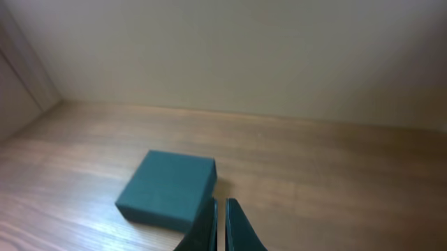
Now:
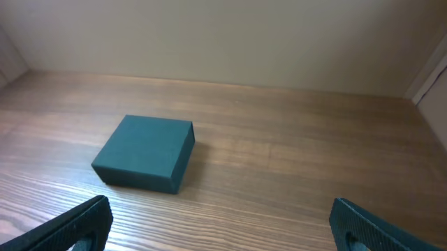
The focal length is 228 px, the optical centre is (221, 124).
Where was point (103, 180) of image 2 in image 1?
[125, 217]
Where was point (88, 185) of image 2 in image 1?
[110, 222]
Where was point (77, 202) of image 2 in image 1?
[99, 241]
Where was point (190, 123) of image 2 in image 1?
[212, 160]
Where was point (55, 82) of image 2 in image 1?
[84, 112]
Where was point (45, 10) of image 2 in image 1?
[79, 48]
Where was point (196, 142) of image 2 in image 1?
[218, 179]
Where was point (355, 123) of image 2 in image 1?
[386, 160]
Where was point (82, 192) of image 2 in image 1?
[105, 230]
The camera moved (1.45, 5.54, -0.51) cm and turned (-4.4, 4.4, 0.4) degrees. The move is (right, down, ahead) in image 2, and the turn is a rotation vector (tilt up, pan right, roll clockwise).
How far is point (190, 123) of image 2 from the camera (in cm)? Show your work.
In image 1: (212, 160)
Lens distortion: small
Without the rotation = (212, 160) rotated by (4.4, -4.4, -0.4) degrees = (195, 143)
Shift in y = 143 - 123 = 20 px
Pixels from centre = 143 - 124 = 19 px
Depth = (focal length · move down - pixels from centre · move ahead) / shift = (228 · 5.54 - 19 · (-0.51)) / 20 = (1263.12 - (-9.69)) / 20 = 1272.81 / 20 = 63.6 cm
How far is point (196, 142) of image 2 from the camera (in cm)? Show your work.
In image 1: (218, 179)
Lens distortion: small
Without the rotation = (218, 179) rotated by (4.4, -4.4, -0.4) degrees = (201, 161)
Shift in y = 161 - 142 = 19 px
Pixels from centre = 161 - 124 = 37 px
Depth = (focal length · move down - pixels from centre · move ahead) / shift = (228 · 5.54 - 37 · (-0.51)) / 19 = (1263.12 - (-18.87)) / 19 = 1281.99 / 19 = 67.5 cm
